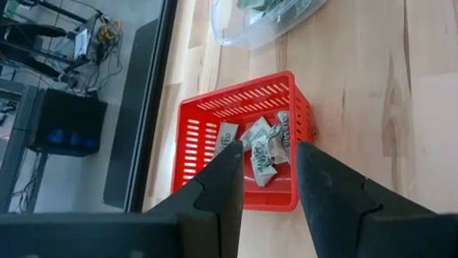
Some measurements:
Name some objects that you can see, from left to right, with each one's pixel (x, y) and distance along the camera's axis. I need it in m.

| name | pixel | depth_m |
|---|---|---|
| black box | [63, 123] | 2.158 |
| red plastic basket | [200, 117] | 0.338 |
| white packet | [227, 131] | 0.334 |
| white packet | [260, 128] | 0.304 |
| white packet | [263, 169] | 0.283 |
| white packet | [279, 154] | 0.271 |
| white packet | [283, 116] | 0.282 |

